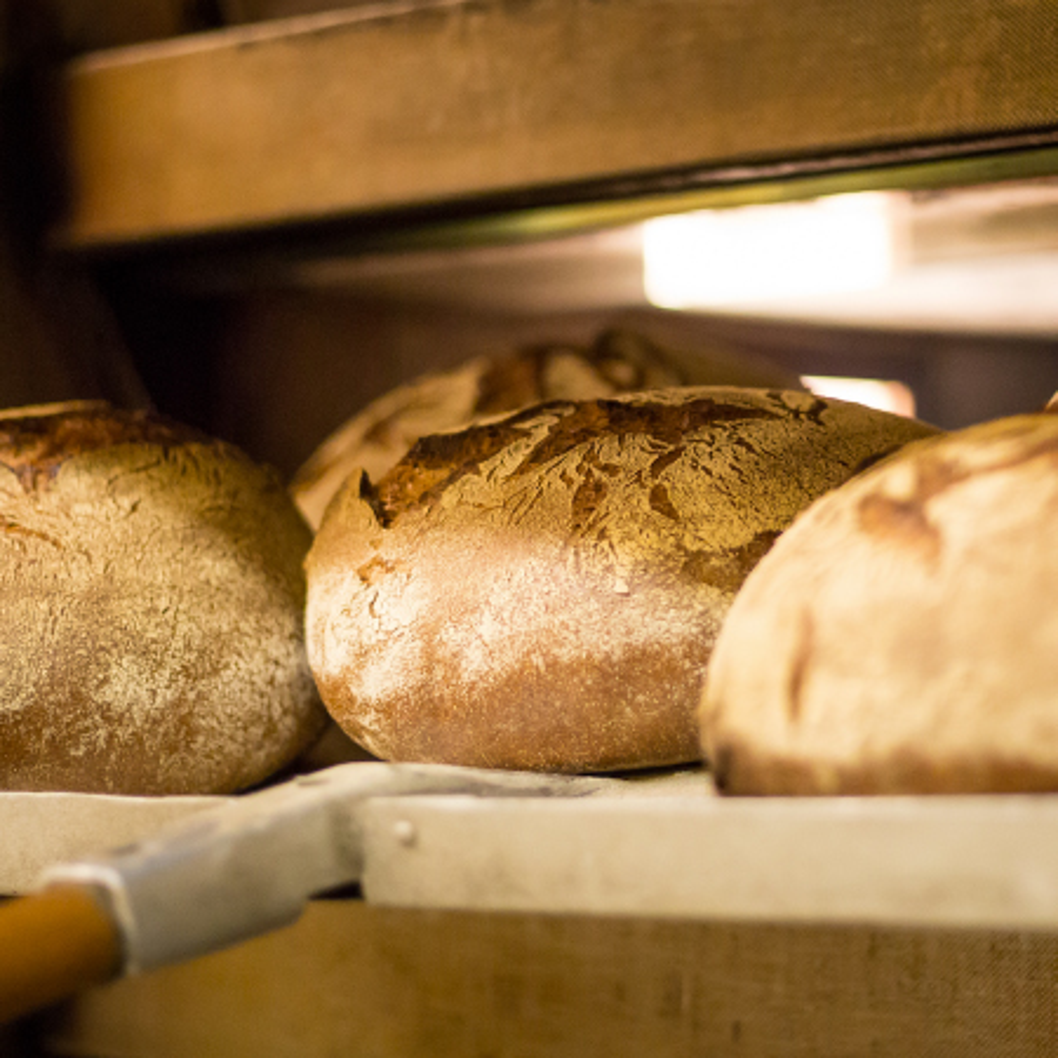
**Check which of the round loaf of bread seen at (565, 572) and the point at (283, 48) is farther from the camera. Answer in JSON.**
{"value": "point at (283, 48)"}

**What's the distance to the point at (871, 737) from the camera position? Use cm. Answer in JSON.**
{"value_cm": 49.8}

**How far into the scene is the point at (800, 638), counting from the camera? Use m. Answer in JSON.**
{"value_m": 0.516}

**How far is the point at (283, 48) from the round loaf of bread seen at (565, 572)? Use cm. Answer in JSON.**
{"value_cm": 39.7}

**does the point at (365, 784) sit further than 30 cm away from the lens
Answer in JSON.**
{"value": true}

